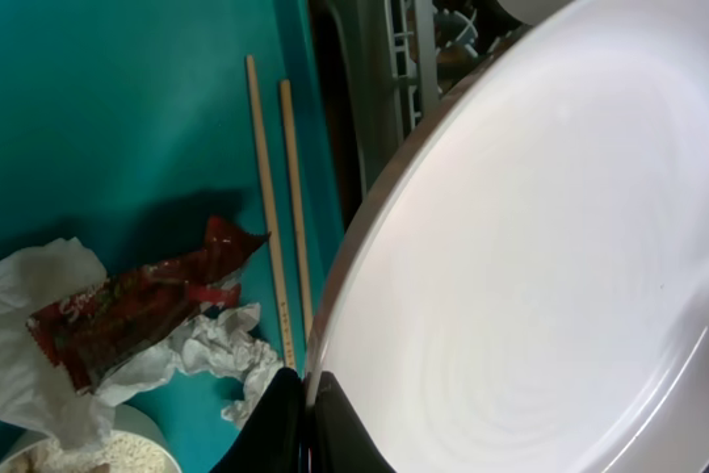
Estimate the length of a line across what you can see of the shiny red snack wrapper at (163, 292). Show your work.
Actual size ≈ 12.9 cm
Edge pixels: (50, 360), (257, 236)
Apparent size = √((257 - 50)² + (360 - 236)²) = 241 px
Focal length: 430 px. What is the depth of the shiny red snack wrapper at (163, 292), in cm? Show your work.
Depth = focal length × actual size / apparent size = 430 × 12.9 / 241 = 23.0 cm
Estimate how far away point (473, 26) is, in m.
0.278
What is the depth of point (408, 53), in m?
0.224
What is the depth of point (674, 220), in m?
0.137
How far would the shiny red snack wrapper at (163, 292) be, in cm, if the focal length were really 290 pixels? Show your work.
Depth = focal length × actual size / apparent size = 290 × 12.9 / 241 = 15.5 cm
